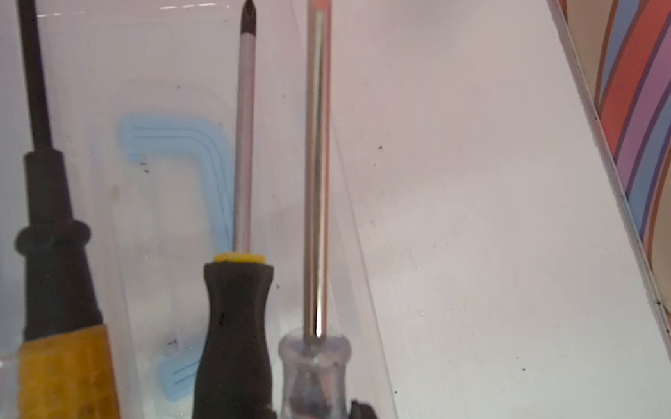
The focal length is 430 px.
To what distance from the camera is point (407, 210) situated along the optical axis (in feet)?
0.875

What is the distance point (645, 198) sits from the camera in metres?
0.370

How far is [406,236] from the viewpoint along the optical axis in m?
0.265

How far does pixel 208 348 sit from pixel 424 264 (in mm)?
182

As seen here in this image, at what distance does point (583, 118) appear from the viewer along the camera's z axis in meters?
0.317

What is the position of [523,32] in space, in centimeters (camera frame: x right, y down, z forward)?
(13.3, -11.9, 31.0)

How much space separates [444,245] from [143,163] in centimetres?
18.1

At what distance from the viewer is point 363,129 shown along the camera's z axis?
263mm

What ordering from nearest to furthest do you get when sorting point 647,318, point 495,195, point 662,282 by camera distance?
point 495,195 < point 647,318 < point 662,282

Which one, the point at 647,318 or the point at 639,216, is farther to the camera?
the point at 639,216

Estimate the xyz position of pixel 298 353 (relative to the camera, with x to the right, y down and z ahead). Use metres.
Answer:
(-0.008, 0.028, 0.092)

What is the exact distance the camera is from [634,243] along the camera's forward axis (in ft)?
1.255

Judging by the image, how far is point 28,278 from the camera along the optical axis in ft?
0.320

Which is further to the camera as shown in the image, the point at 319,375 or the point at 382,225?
the point at 382,225

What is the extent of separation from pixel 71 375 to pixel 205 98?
169 mm

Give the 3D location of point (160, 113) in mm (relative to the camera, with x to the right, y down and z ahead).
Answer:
(-95, -49, 225)

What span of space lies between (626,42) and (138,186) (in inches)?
14.65

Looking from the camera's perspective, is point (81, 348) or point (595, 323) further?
point (595, 323)

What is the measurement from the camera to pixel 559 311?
29.4cm

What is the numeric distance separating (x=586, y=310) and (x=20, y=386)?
0.314 meters

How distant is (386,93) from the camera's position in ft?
0.890

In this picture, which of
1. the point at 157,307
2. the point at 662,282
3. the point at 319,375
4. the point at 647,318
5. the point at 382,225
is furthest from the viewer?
the point at 662,282

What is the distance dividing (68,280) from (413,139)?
21.5cm
